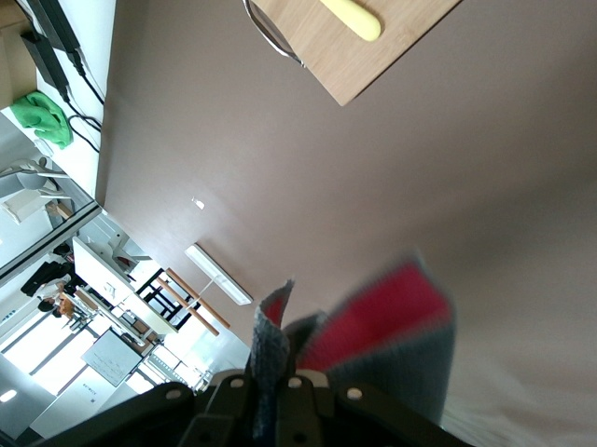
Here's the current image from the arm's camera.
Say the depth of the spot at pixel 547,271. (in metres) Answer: 0.420
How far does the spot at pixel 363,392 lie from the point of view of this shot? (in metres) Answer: 0.110
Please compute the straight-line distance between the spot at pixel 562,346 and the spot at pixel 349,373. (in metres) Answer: 0.506
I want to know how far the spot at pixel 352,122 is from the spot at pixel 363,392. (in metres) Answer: 0.370
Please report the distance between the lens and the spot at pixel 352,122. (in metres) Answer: 0.433
